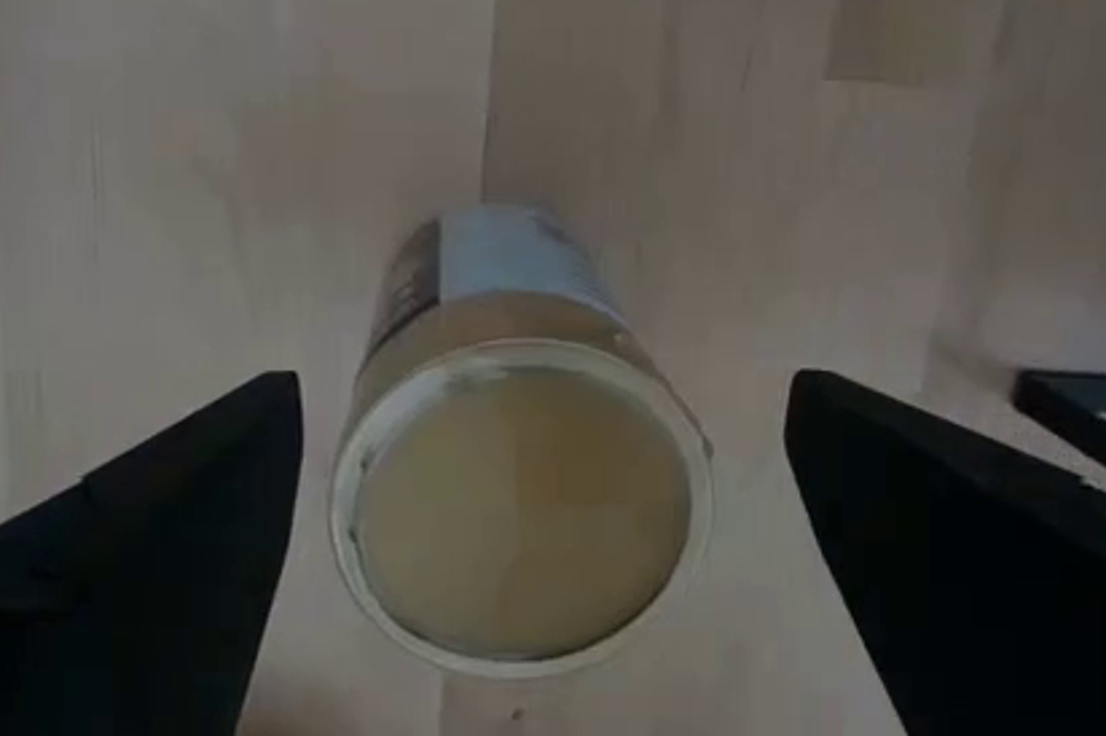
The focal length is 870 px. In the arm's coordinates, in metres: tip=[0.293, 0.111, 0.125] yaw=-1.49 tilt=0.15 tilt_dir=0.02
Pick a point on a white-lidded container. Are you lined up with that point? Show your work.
White-lidded container: pixel (524, 457)
Spot straight below the gripper: (535, 365)
Error right in the picture ~ -0.001 m
Error up in the picture ~ -0.014 m
Picture right, in the arm's axes = (cos(yaw), sin(yaw)) = (cos(-1.49), sin(-1.49)) = (0.081, -0.997)
Picture up, in the arm's axes = (-sin(yaw), cos(yaw)) = (0.997, 0.081)
Move = error right * picture right + error up * picture up = -0.001 * (0.081, -0.997) + (-0.014) * (0.997, 0.081) = (-0.014, 0.000) m
Goal = tip + move = (0.293, 0.111) + (-0.014, 0.000) = (0.279, 0.111) m
Distance to move = sqrt((-0.014)**2 + 0.000**2) = 0.014 m
Lined up (within 0.02 m)? 0.014 < 0.02, so yes
